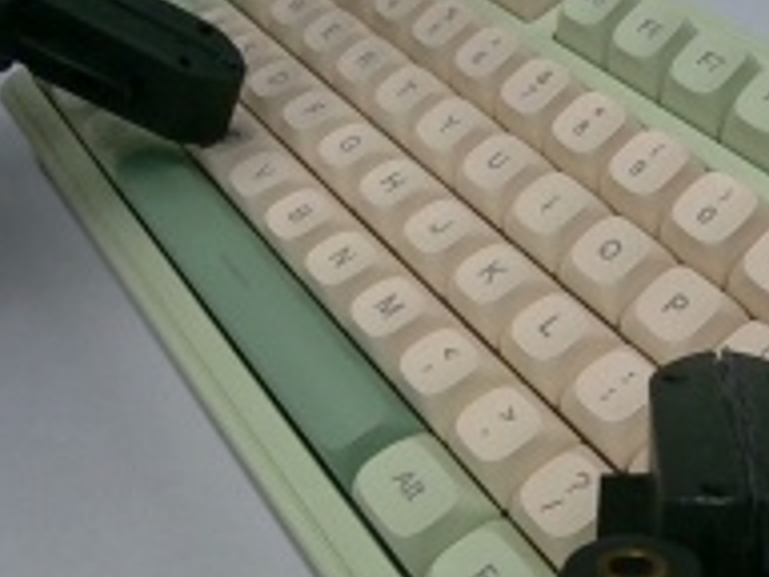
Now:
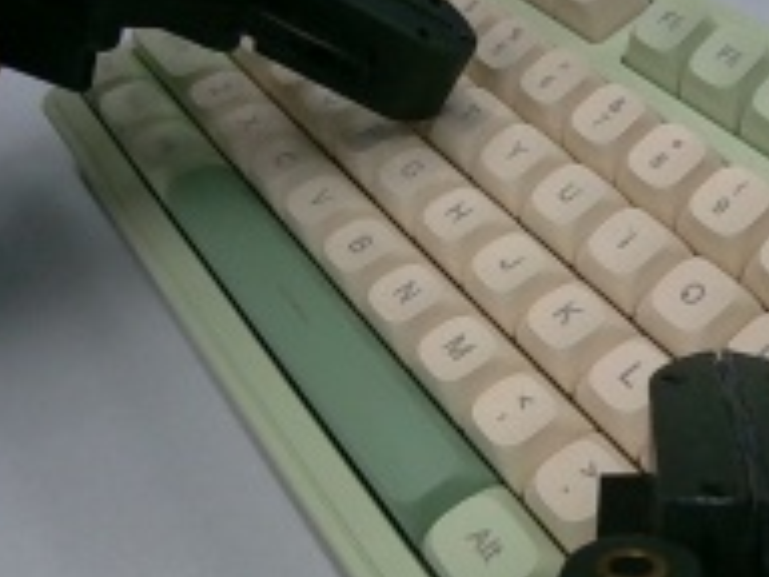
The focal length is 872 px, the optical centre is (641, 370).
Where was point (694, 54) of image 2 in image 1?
[618, 27]
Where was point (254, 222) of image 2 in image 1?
[201, 197]
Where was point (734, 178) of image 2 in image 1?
[651, 141]
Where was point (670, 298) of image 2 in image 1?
[589, 254]
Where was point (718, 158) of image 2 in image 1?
[638, 123]
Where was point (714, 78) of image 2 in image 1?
[635, 49]
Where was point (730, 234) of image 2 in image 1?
[646, 193]
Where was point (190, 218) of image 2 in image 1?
[138, 195]
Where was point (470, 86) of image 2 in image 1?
[404, 63]
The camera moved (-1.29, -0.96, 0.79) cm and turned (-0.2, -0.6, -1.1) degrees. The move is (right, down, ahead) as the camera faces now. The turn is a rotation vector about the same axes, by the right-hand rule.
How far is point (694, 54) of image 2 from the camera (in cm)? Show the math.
In image 1: (618, 27)
Lens distortion: small
Corrected for the turn = (618, 27) rotated by (0.2, 0.6, 1.1) degrees = (634, 23)
Parallax in x = 634 - 694 = -60 px
Pixels from centre = 634 - 641 = -7 px
Depth = (focal length * move right - pixels from centre * move ahead) / parallax = (872 * (-1.29) - (-7) * 0.79) / (-60) = (-1124.88 - (-5.53)) / (-60) = -1119.35 / (-60) = 18.7 cm
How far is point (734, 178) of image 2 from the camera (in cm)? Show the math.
In image 1: (651, 141)
Lens distortion: small
Corrected for the turn = (651, 141) rotated by (0.2, 0.6, 1.1) degrees = (665, 138)
Parallax in x = 665 - 734 = -69 px
Pixels from centre = 665 - 641 = 24 px
Depth = (focal length * move right - pixels from centre * move ahead) / parallax = (872 * (-1.29) - 24 * 0.79) / (-69) = (-1124.88 - 18.96) / (-69) = -1143.84 / (-69) = 16.6 cm
